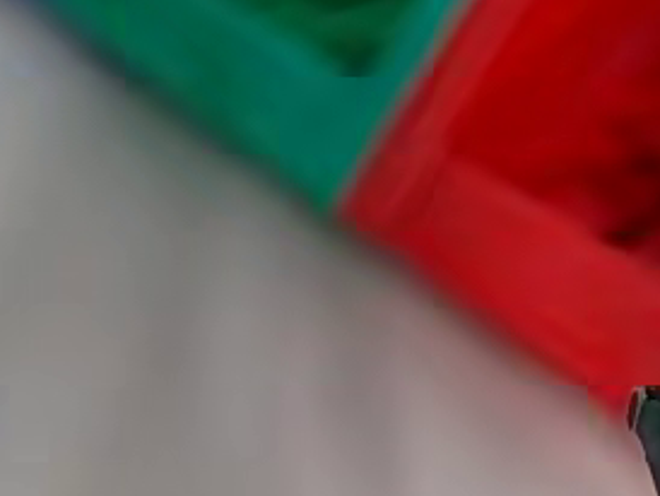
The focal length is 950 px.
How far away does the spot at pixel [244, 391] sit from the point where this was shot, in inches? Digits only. 8.8
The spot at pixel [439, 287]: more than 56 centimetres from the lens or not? No
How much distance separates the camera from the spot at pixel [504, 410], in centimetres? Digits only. 22.4
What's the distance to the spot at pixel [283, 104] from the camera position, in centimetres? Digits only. 24.8
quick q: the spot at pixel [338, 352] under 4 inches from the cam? No
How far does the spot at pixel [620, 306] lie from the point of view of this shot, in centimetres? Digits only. 21.2
